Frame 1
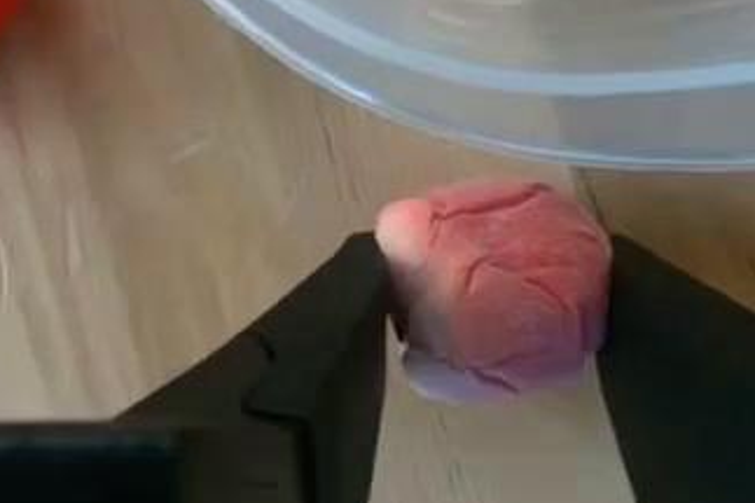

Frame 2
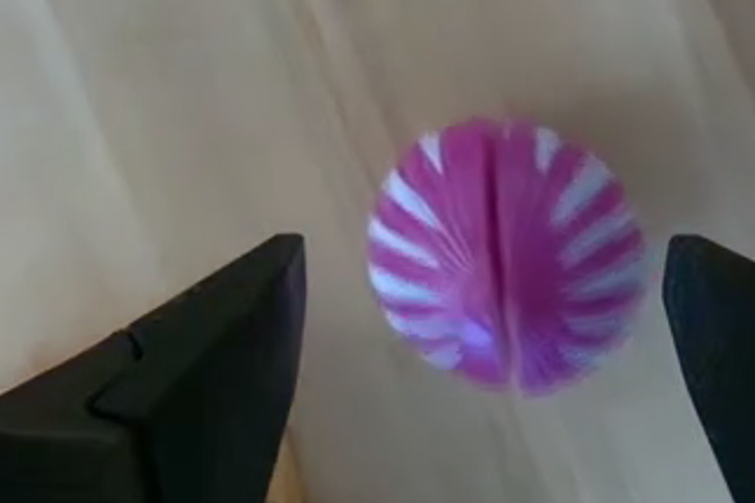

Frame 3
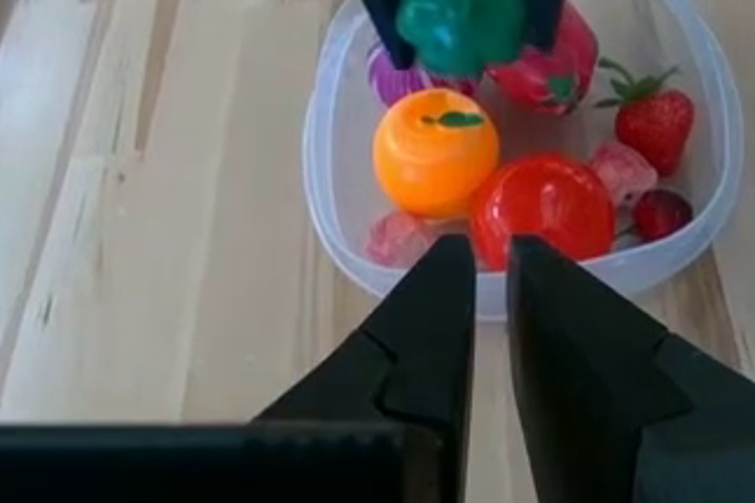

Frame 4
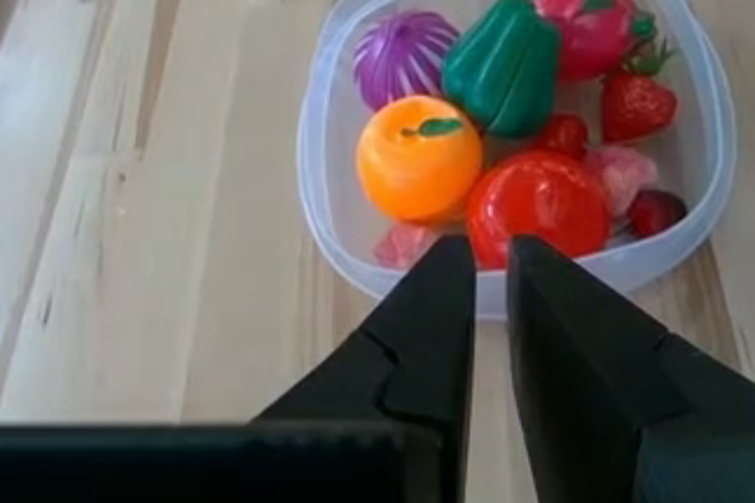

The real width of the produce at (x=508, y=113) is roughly 4.7 cm.
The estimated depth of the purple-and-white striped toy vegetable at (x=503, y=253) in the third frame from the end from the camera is 12.4 cm.
